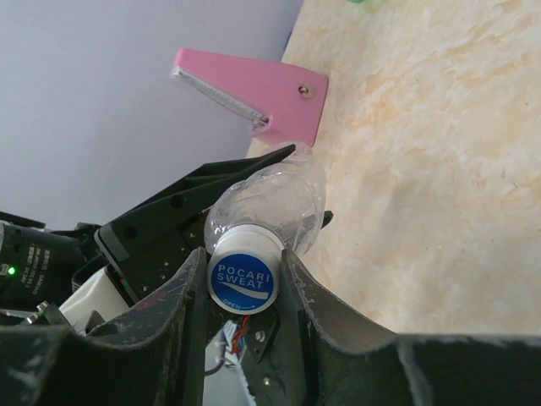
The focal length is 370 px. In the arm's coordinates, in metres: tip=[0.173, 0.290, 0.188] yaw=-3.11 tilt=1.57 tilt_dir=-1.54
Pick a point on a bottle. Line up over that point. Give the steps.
Bottle: pixel (282, 189)
Spot straight below the gripper: (514, 333)
Error right in the picture ≈ -0.004 m
Error up in the picture ≈ 0.049 m
Picture right, in the arm's axes = (cos(yaw), sin(yaw)) = (cos(-3.11), sin(-3.11)) = (-1.000, -0.032)
Picture up, in the arm's axes = (-sin(yaw), cos(yaw)) = (0.032, -1.000)
Move = error right × picture right + error up × picture up = -0.004 × (-1.000, -0.032) + 0.049 × (0.032, -1.000) = (0.006, -0.049) m
Goal = tip + move = (0.173, 0.290) + (0.006, -0.049) = (0.179, 0.241) m
Length of the move = √(0.006² + (-0.049)²) = 0.049 m
Lined up before the move (within 0.02 m)? 0.049 ≥ 0.02, so no
